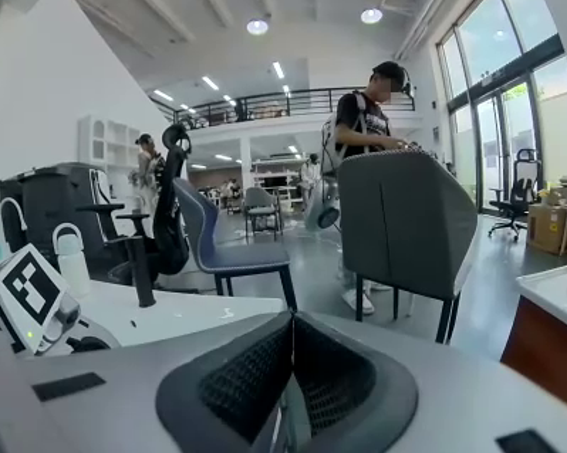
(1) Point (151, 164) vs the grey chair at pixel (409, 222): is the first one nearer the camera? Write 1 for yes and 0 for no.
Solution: 0
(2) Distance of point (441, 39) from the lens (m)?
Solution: approx. 3.40 m
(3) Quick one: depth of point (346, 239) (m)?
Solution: approx. 0.73 m
